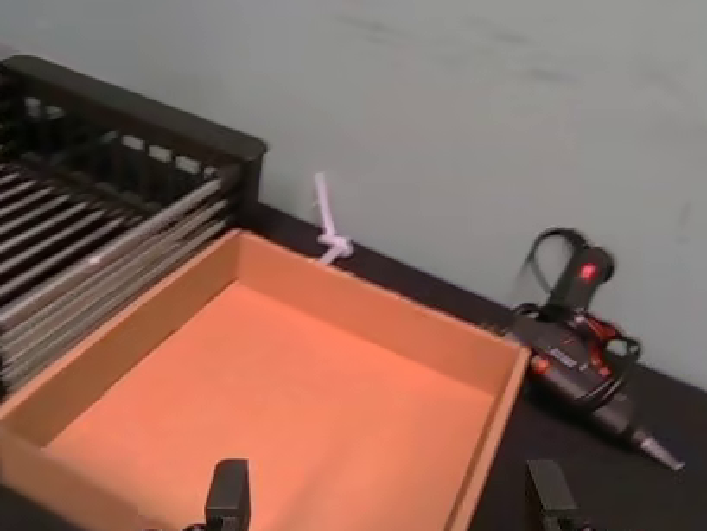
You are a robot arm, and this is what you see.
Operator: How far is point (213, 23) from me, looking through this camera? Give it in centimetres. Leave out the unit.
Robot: 52.0
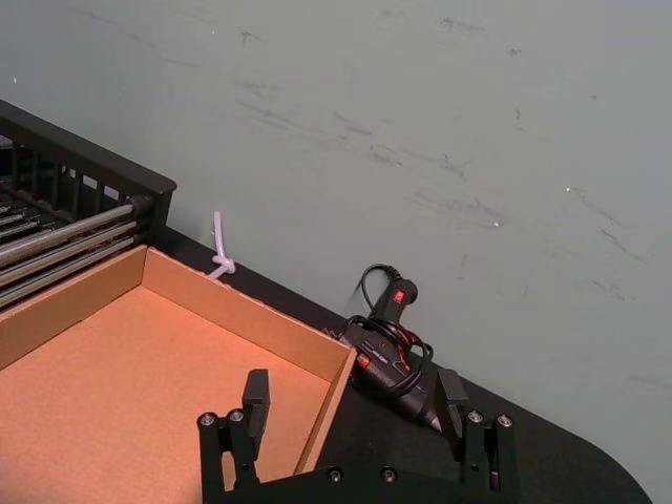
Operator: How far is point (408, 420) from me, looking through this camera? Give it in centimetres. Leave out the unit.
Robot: 33.9
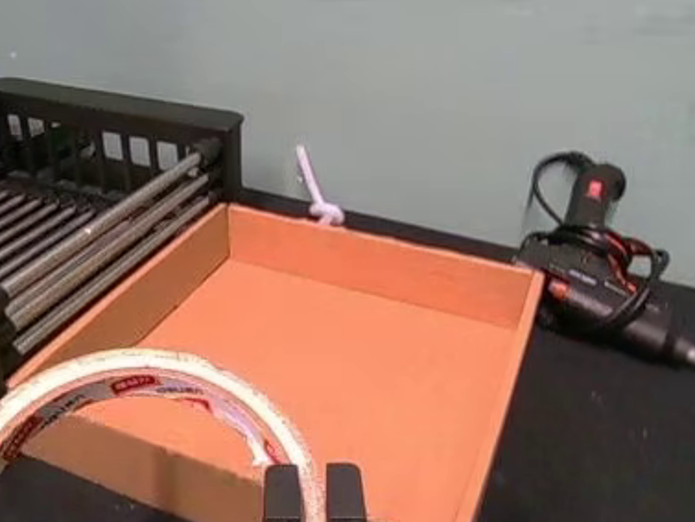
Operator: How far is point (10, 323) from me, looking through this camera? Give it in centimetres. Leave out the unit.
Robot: 29.9
